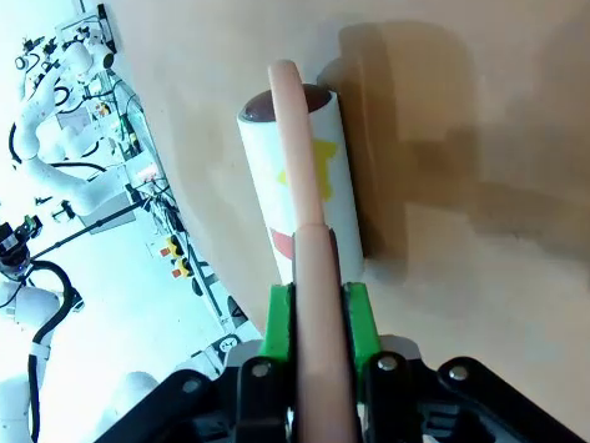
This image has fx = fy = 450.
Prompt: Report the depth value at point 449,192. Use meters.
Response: Its depth is about 0.166 m.

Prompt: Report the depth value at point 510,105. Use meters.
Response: Its depth is about 0.121 m.

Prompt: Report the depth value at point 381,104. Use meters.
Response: Its depth is about 0.179 m.

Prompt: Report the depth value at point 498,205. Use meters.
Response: Its depth is about 0.144 m.

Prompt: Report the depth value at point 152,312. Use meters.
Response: Its depth is about 3.825 m.

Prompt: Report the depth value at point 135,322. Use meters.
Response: Its depth is about 3.758 m.

